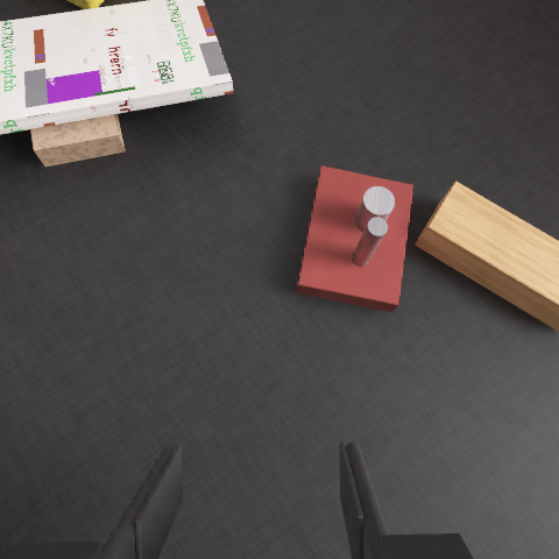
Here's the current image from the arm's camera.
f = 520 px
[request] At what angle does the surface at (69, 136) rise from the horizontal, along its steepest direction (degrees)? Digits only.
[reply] 1
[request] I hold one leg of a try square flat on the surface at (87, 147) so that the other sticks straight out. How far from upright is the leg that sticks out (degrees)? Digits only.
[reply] 89
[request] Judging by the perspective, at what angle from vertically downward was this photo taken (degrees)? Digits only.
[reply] 19
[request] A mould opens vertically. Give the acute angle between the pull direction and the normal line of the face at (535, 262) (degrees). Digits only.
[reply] 0
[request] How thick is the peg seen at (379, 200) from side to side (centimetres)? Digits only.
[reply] 1.6
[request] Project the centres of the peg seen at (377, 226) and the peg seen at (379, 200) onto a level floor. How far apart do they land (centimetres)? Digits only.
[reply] 2.2
